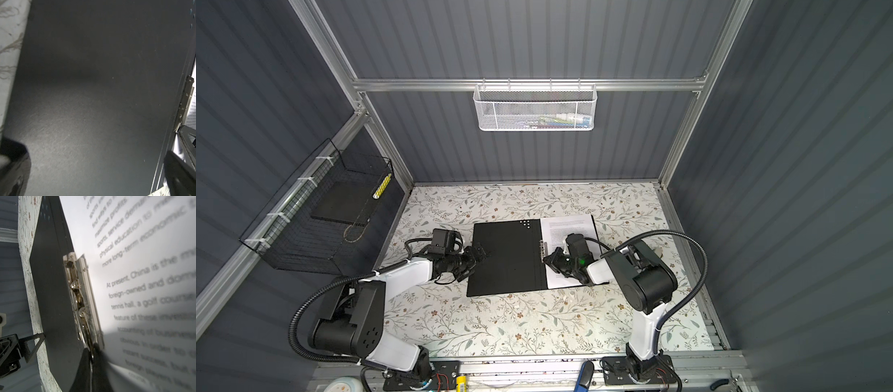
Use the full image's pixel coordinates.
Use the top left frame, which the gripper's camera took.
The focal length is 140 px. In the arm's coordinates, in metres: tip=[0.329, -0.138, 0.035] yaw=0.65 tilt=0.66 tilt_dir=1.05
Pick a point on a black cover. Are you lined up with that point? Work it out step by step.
Black cover: at (91, 54)
Going straight down, the gripper lands at: (74, 137)
Error right in the image ≈ 0.018 m
Error up in the image ≈ 0.065 m
Image right, in the arm's axes = (cos(yaw), sin(yaw)) = (cos(0.65), sin(0.65)) = (0.796, 0.605)
Image up, in the arm's axes = (-sin(yaw), cos(yaw)) = (-0.605, 0.796)
Move = error right * image right + error up * image up = 0.018 * (0.796, 0.605) + 0.065 * (-0.605, 0.796) = (-0.025, 0.063) m
Goal = tip + move = (0.329, -0.138) + (-0.025, 0.063) = (0.304, -0.075) m
Distance to move = sqrt((-0.025)^2 + 0.063^2) = 0.068 m
Lined up (within 0.02 m)? 0.068 >= 0.02, so no
